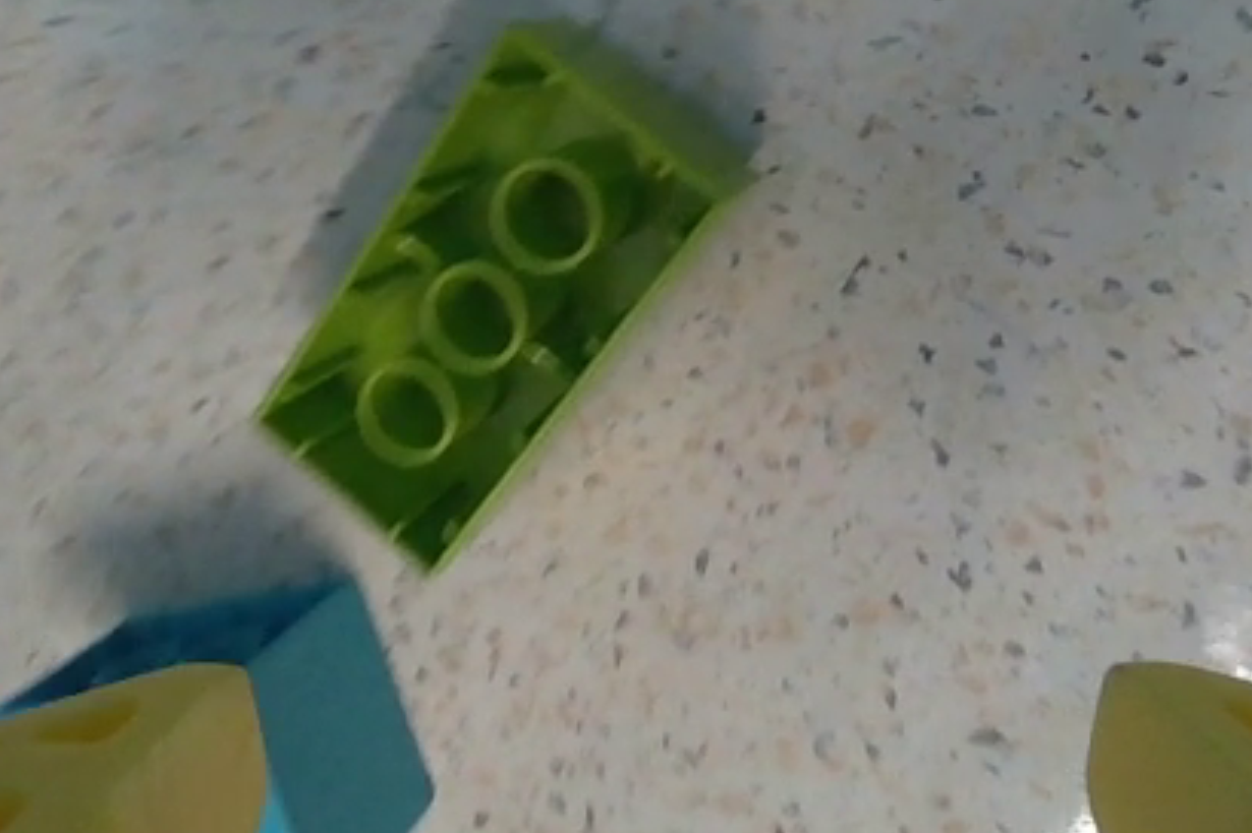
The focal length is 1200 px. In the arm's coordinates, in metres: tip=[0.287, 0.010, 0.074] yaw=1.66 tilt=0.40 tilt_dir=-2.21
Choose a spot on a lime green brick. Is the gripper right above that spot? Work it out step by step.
Lime green brick: at (502, 297)
Where the gripper would land: (824, 450)
Offset right in the image ≈ -0.035 m
Offset up in the image ≈ 0.022 m
Image right, in the arm's axes = (cos(yaw), sin(yaw)) = (cos(1.66), sin(1.66)) = (-0.089, 0.996)
Image up, in the arm's axes = (-sin(yaw), cos(yaw)) = (-0.996, -0.089)
Move = offset right × image right + offset up × image up = -0.035 × (-0.089, 0.996) + 0.022 × (-0.996, -0.089) = (-0.019, -0.037) m
Goal = tip + move = (0.287, 0.010) + (-0.019, -0.037) = (0.268, -0.027) m
Length of the move = √((-0.019)² + (-0.037)²) = 0.042 m
Lined up (within 0.02 m)? 0.042 ≥ 0.02, so no
